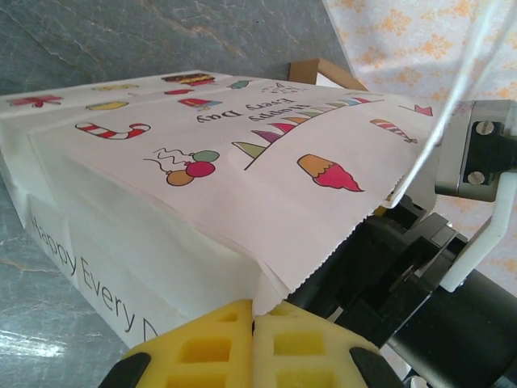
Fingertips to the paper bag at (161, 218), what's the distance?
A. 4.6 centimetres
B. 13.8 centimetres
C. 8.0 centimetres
A. 4.6 centimetres
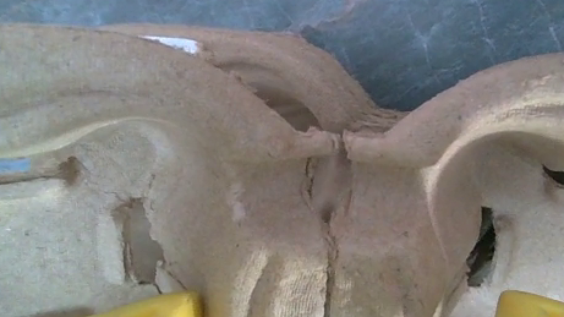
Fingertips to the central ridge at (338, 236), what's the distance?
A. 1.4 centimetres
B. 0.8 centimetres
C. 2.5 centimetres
C. 2.5 centimetres
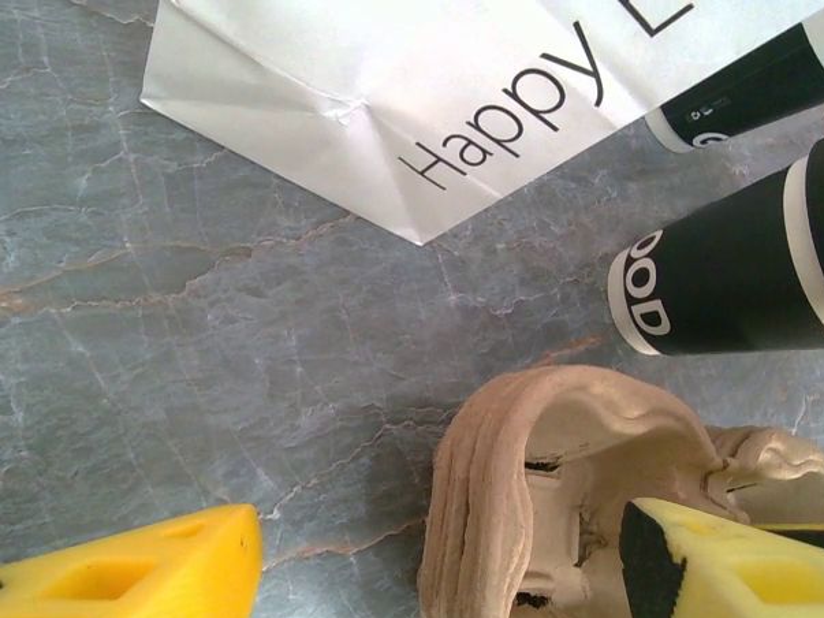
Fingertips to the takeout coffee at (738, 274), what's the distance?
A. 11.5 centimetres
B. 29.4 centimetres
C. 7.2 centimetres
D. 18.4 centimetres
D. 18.4 centimetres
